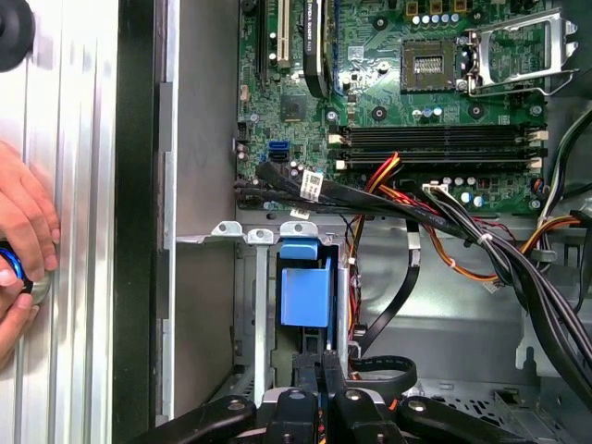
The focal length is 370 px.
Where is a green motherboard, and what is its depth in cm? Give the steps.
Position in the image: (379, 42)
Edge pixels: (238, 101), (544, 107)
Span in pixels = √((544 − 238)² + (107 − 101)²) = 306 px
Real span ≈ 24.2 cm
Distance = focal length × real span ÷ span in pixels = 370 × 24.2 ÷ 306 = 29.3 cm
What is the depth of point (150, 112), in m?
0.16
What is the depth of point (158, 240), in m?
0.17
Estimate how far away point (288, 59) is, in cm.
29.6
